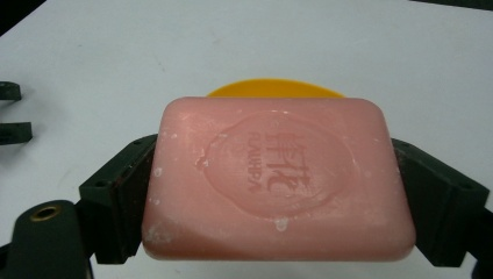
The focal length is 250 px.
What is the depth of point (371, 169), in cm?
7.5
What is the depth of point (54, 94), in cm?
31.2
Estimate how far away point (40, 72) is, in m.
0.34
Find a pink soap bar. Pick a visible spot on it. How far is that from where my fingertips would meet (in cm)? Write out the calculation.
Where the fingertips would meet: pixel (266, 154), depth ~ 11.2 cm
Pink soap bar: pixel (276, 188), depth ~ 7.1 cm
Ahead = object depth - fingertip depth = 7.1 - 11.2 = -4.1 cm
Right of the fingertips ~ 0.0 cm
Down from the fingertips ~ 0.7 cm
Distance = sqrt(ahead**2 + right**2 + down**2) = sqrt((-4.1)**2 + 0.0**2 + 0.7**2) = 4.2 cm
